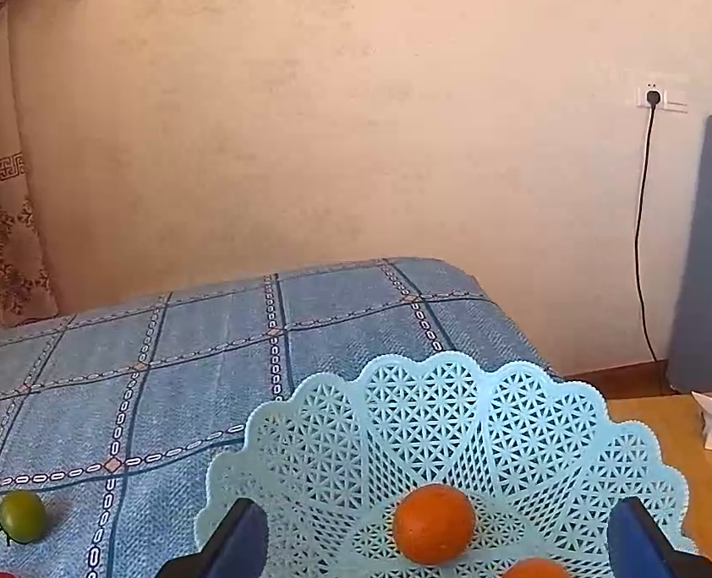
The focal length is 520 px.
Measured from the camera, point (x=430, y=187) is 117.5cm away.
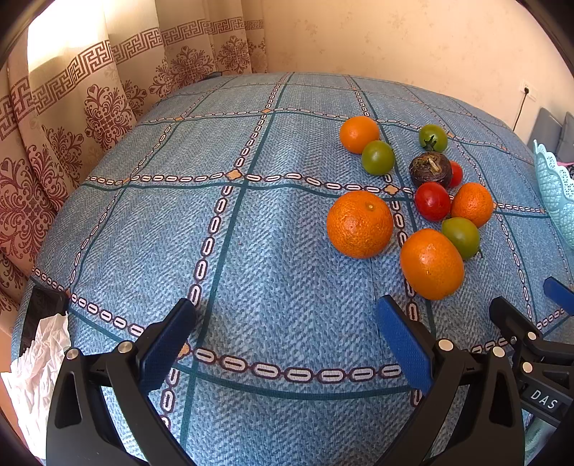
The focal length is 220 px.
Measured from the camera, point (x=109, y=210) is 15.9cm away.
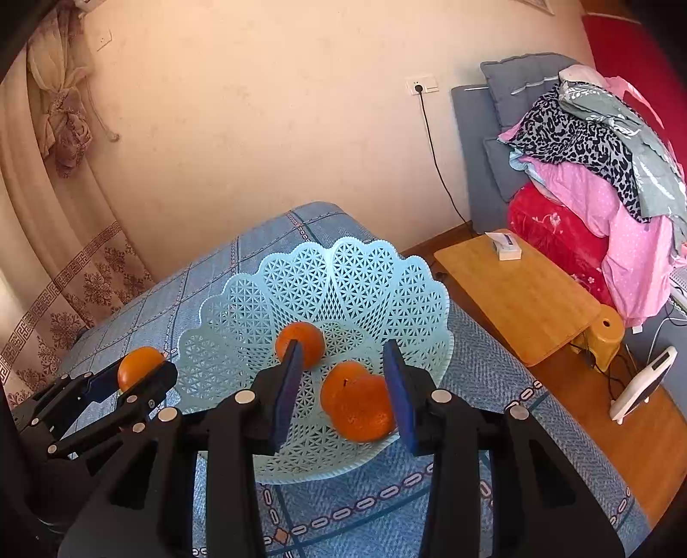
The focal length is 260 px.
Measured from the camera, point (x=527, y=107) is 85.1cm away.
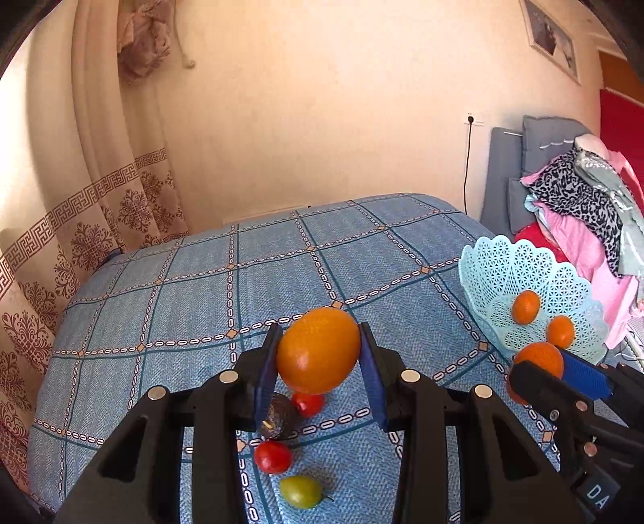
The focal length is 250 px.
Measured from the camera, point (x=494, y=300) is 25.1cm away.
